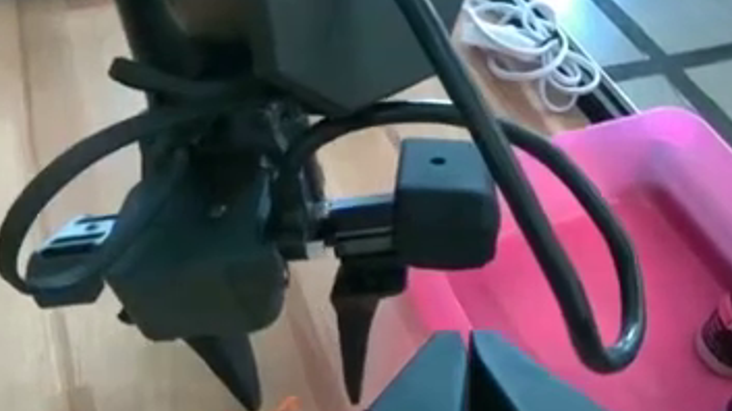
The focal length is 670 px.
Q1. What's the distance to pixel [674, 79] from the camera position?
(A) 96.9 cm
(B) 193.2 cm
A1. (B) 193.2 cm

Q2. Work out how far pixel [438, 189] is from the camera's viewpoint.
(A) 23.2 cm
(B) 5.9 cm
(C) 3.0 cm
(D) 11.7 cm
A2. (A) 23.2 cm

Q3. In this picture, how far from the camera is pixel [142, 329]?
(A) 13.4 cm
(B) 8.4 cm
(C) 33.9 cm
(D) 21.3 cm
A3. (D) 21.3 cm

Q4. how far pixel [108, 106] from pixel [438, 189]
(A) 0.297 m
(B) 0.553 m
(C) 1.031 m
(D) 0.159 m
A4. (A) 0.297 m

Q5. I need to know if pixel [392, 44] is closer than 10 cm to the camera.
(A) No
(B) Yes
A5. (A) No

